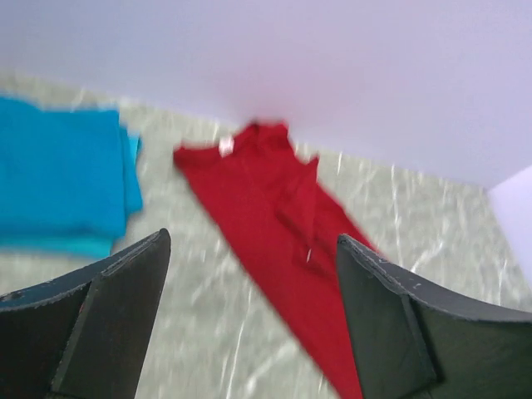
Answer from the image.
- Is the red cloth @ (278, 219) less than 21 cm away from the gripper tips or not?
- no
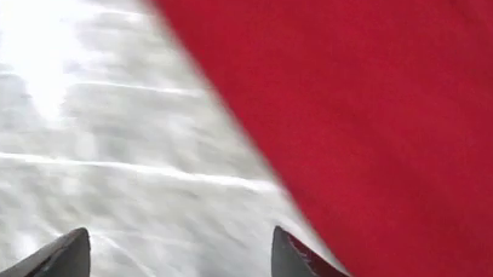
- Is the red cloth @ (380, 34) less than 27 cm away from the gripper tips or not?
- yes
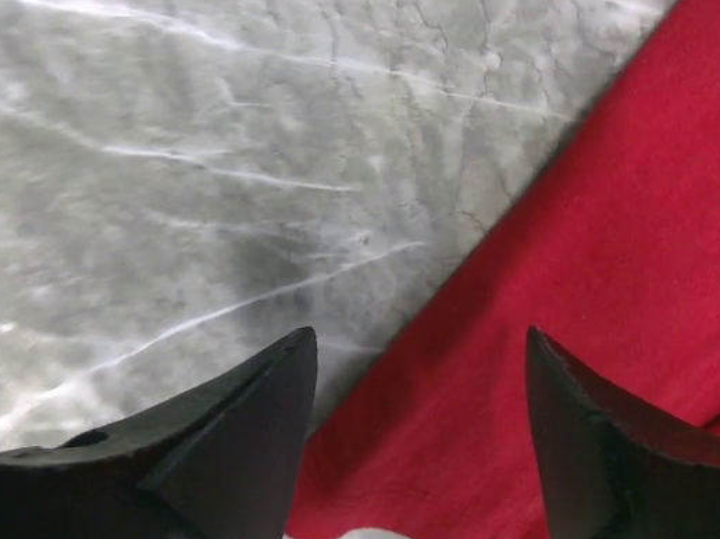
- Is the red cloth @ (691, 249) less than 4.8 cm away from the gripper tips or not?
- no
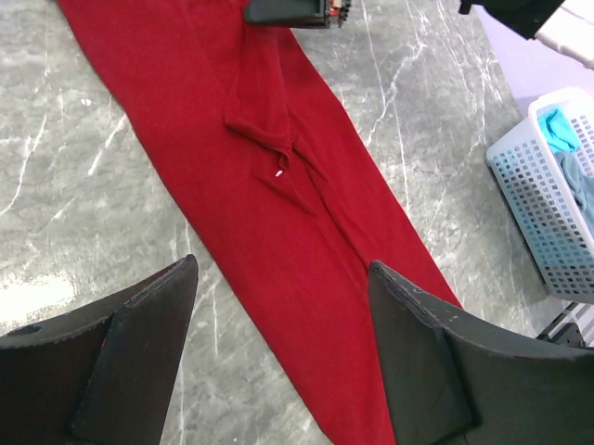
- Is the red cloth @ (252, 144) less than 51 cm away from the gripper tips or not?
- yes
